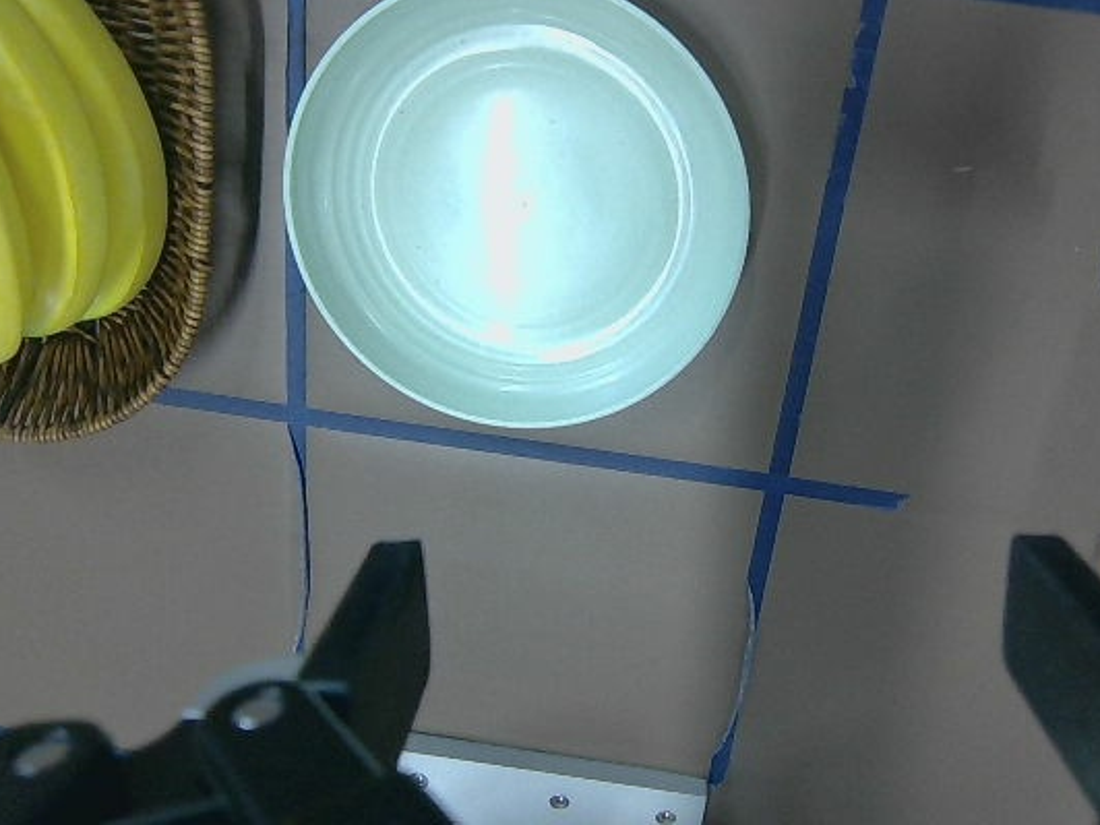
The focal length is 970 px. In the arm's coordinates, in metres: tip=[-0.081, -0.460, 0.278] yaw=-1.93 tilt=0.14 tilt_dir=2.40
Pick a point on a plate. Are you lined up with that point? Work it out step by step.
Plate: pixel (515, 178)
Spot straight below the gripper: (718, 211)
Gap right in the picture ≈ -0.087 m
Gap up in the picture ≈ 0.013 m
Picture right, in the arm's axes = (cos(yaw), sin(yaw)) = (cos(-1.93), sin(-1.93)) = (-0.352, -0.936)
Picture up, in the arm's axes = (-sin(yaw), cos(yaw)) = (0.936, -0.352)
Move = gap right × picture right + gap up × picture up = -0.087 × (-0.352, -0.936) + 0.013 × (0.936, -0.352) = (0.043, 0.077) m
Target = tip + move = (-0.081, -0.460) + (0.043, 0.077) = (-0.038, -0.383) m
Length of the move = √(0.043² + 0.077²) = 0.088 m
Lined up (within 0.02 m)? 0.088 ≥ 0.02, so no
